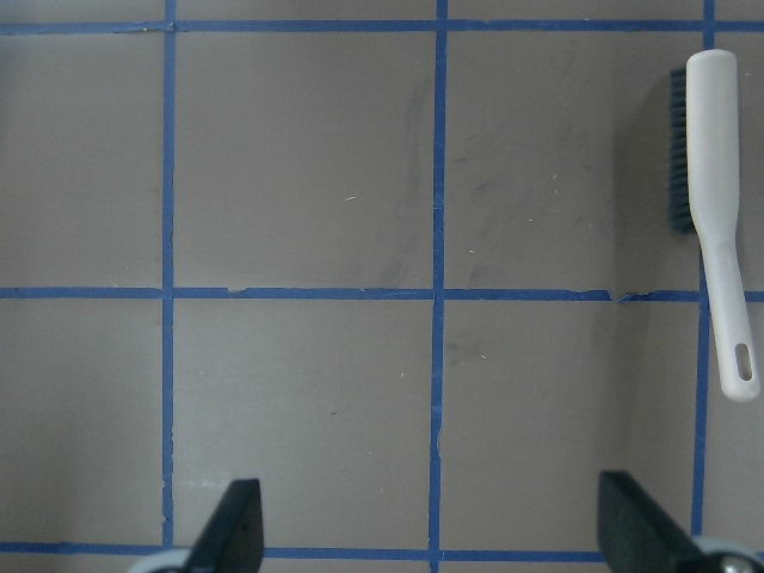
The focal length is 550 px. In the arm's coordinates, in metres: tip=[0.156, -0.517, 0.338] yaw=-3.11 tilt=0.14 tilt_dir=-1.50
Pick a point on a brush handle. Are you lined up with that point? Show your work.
Brush handle: pixel (712, 68)
Spot straight below the gripper: (404, 364)
Offset right in the picture ≈ 0.247 m
Offset up in the picture ≈ 0.234 m
Picture right, in the arm's axes = (cos(yaw), sin(yaw)) = (cos(-3.11), sin(-3.11)) = (-1.000, -0.032)
Picture up, in the arm's axes = (-sin(yaw), cos(yaw)) = (0.032, -1.000)
Move = offset right * picture right + offset up * picture up = 0.247 * (-1.000, -0.032) + 0.234 * (0.032, -1.000) = (-0.240, -0.242) m
Target = tip + move = (0.156, -0.517) + (-0.240, -0.242) = (-0.084, -0.759) m
Length of the move = sqrt((-0.240)^2 + (-0.242)^2) = 0.341 m
Lined up (within 0.02 m)? 0.341 >= 0.02, so no
